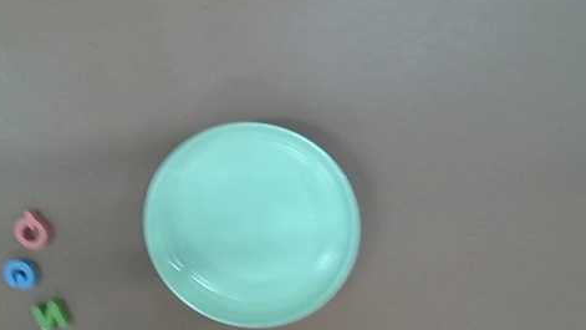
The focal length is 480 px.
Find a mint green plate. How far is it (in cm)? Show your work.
Position in the image: (251, 227)
Endpoints: (144, 224), (358, 224)
Apparent size = 358 - 144 = 214 px
Physical size ≈ 19.8 cm
Distance from the camera = focal length * physical size / apparent size = 480 * 19.8 / 214 = 44.4 cm
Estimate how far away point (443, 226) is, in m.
0.461
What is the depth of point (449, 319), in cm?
48.7
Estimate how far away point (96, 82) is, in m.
0.446
